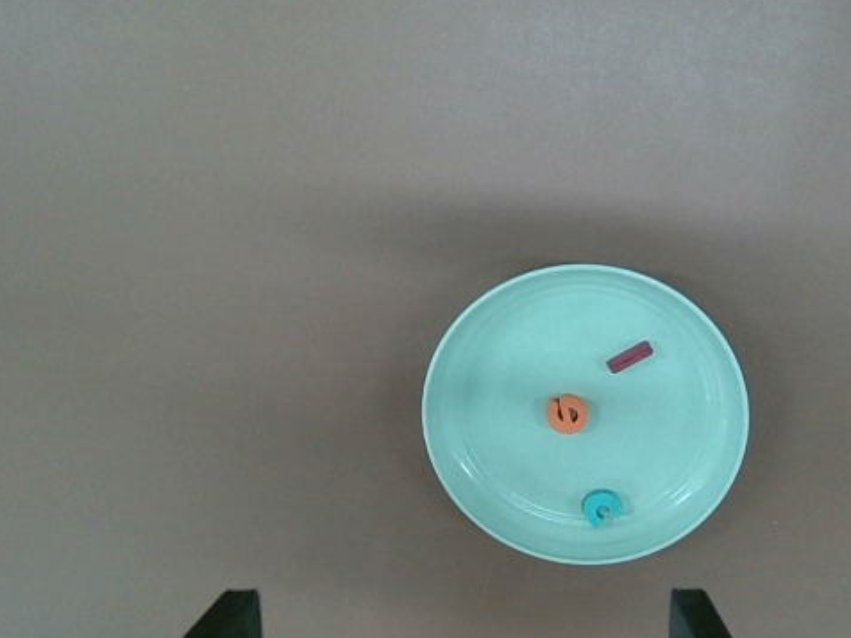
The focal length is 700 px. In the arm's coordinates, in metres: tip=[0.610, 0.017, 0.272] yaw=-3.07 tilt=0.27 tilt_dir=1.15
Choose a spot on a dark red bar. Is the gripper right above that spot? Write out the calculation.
Dark red bar: pixel (642, 351)
Going straight down, the gripper lands at: (551, 300)
Error right in the picture ≈ 0.055 m
Error up in the picture ≈ -0.030 m
Picture right, in the arm's axes = (cos(yaw), sin(yaw)) = (cos(-3.07), sin(-3.07)) = (-0.997, -0.072)
Picture up, in the arm's axes = (-sin(yaw), cos(yaw)) = (0.072, -0.997)
Move = error right · picture right + error up · picture up = 0.055 · (-0.997, -0.072) + (-0.030) · (0.072, -0.997) = (-0.057, 0.026) m
Target = tip + move = (0.610, 0.017) + (-0.057, 0.026) = (0.553, 0.043) m
Distance to move = √((-0.057)² + 0.026²) = 0.063 m
Lined up (within 0.02 m)? 0.063 ≥ 0.02, so no
